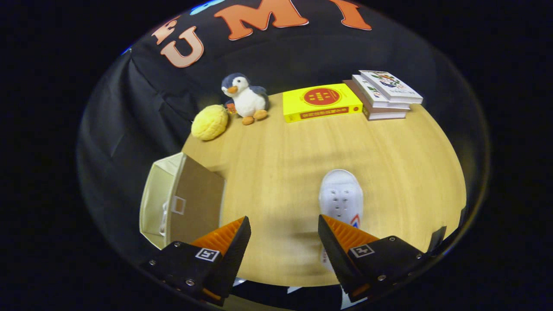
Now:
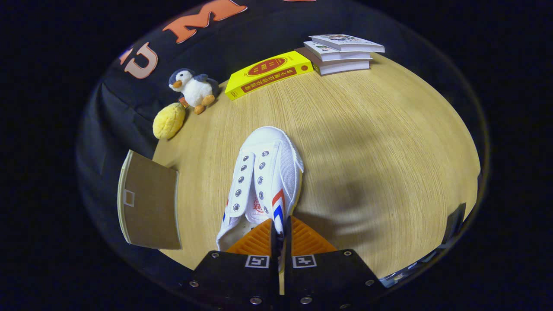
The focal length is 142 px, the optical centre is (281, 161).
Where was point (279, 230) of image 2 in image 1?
hidden
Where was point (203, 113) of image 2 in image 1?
[252, 125]
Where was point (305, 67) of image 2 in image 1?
[356, 108]
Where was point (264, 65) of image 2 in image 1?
[319, 94]
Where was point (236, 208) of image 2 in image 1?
hidden
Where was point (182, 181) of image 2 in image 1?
[231, 191]
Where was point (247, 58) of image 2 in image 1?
[296, 76]
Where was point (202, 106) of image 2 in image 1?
[252, 119]
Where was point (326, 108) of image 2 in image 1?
[372, 154]
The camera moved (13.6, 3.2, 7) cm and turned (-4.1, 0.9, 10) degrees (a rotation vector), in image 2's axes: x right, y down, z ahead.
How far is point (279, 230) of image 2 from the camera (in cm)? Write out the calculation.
Match in image 1: hidden, so can't triangulate
Depth ≈ 11.8 cm
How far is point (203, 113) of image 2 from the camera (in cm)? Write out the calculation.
Match in image 1: (252, 125)
Lens distortion: too large to triangulate
Depth ≈ 42.2 cm
